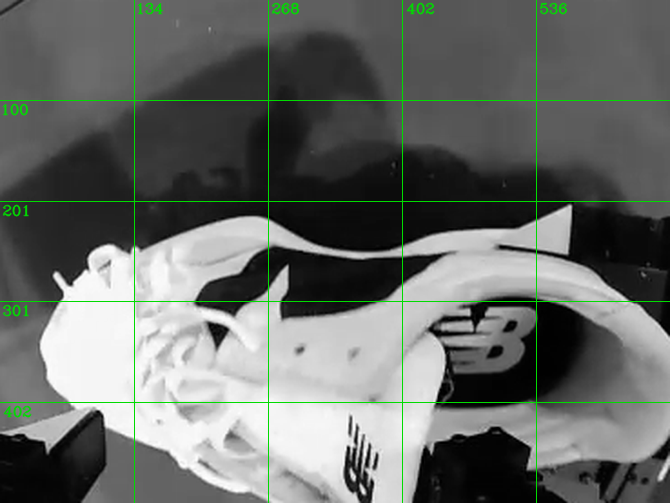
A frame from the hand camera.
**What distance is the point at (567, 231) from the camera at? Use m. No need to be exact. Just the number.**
0.14

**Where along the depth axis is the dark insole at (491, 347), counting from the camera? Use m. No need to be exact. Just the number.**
0.16

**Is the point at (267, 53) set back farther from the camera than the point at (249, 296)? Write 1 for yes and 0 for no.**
1

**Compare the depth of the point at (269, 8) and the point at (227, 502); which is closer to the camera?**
point at (269, 8)

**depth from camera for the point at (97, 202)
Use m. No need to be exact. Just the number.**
0.20

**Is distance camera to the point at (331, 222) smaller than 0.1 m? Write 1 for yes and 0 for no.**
0

